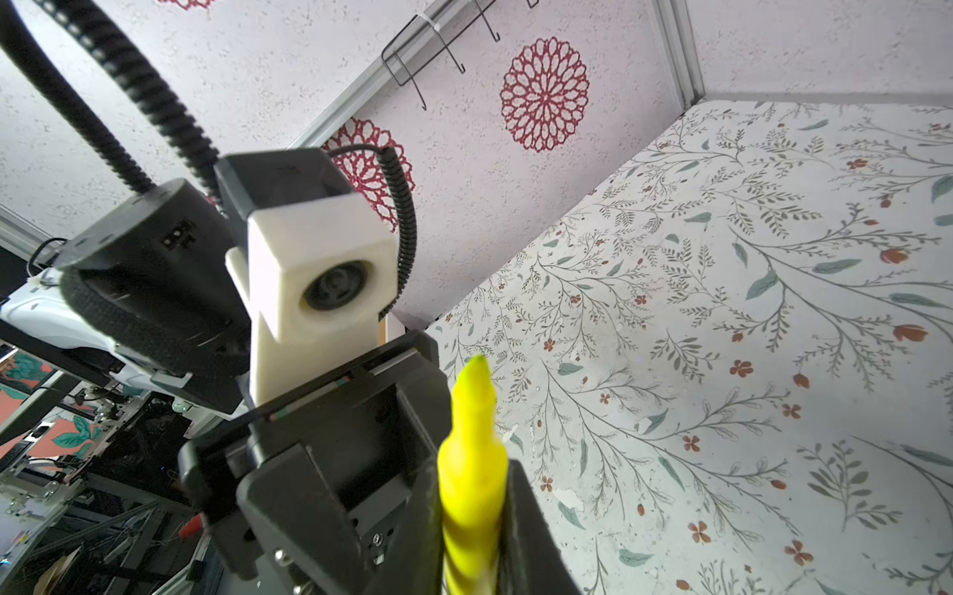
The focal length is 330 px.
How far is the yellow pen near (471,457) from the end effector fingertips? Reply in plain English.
Measured from the fingertips, the yellow pen near (471,457) is 34 mm away.
